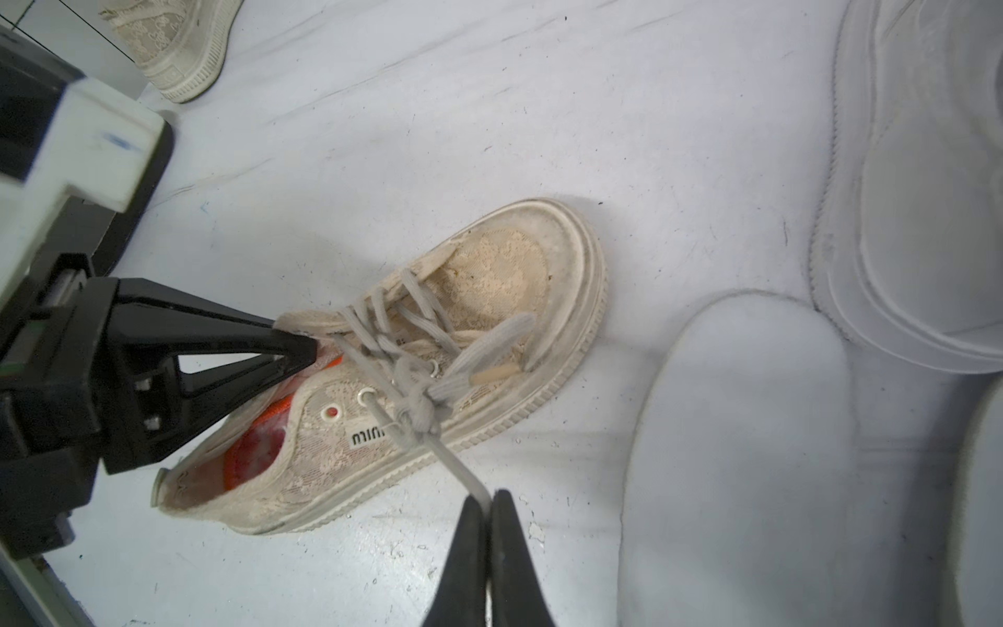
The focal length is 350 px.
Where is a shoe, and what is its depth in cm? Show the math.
Pixel: (440, 343)
Endpoints: (169, 514), (605, 301)
Size in the image = √((605 - 169)² + (514 - 301)²) = 485 px
Actual size ≈ 22.7 cm
Depth = focal length · actual size / size in the image = 350 · 22.7 / 485 = 16.4 cm
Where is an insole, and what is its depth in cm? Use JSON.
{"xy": [739, 471], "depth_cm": 16.3}
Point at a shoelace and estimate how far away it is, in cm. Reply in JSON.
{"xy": [398, 375], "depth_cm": 15.7}
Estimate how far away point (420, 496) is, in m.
0.204
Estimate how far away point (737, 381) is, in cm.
17.4
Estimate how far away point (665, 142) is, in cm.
22.9
